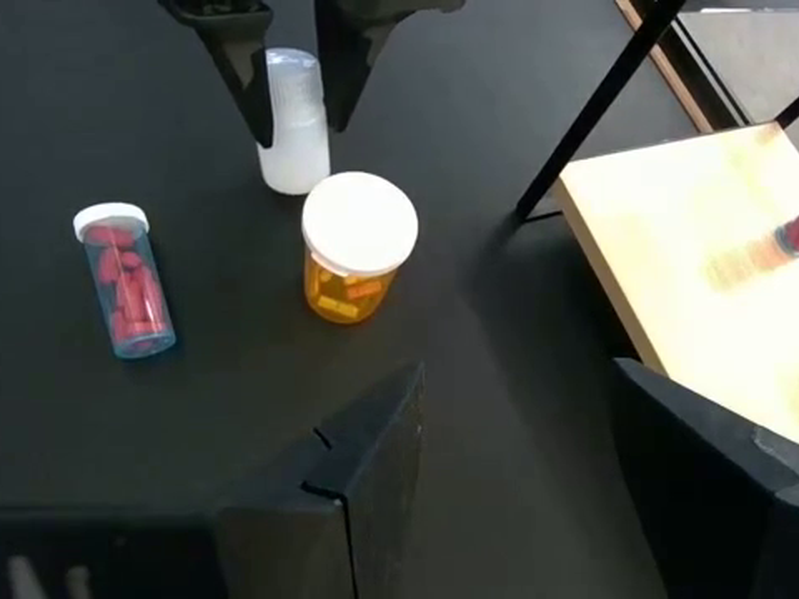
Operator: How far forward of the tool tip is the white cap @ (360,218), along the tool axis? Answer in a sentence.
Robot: For the fingertips to be even with the white cap @ (360,218), the arm must advance 114 millimetres.
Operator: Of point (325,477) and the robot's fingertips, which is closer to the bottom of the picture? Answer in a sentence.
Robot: Point (325,477) is closer to the bottom edge than the robot's fingertips.
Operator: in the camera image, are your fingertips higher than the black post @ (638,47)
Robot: No.
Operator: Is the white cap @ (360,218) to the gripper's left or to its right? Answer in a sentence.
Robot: In the photo, the white cap @ (360,218) is found to the left of the gripper.
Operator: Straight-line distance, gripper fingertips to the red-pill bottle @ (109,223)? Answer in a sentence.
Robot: The Euclidean distance from the gripper fingertips to the red-pill bottle @ (109,223) is 205 millimetres.
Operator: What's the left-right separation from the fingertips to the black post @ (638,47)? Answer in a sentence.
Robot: With respect to the gripper tips, the lateral displacement of the black post @ (638,47) is 53 millimetres right.
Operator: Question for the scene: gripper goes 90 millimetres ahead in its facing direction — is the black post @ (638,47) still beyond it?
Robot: yes
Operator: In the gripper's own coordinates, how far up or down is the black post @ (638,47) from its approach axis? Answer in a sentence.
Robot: In the gripper's frame, the black post @ (638,47) sits relative to its pointing line, up or down, at 74 millimetres up.
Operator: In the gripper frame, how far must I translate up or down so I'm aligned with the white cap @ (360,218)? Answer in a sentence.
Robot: In the gripper's frame, the white cap @ (360,218) sits relative to its pointing line, up or down, at 10 millimetres up.
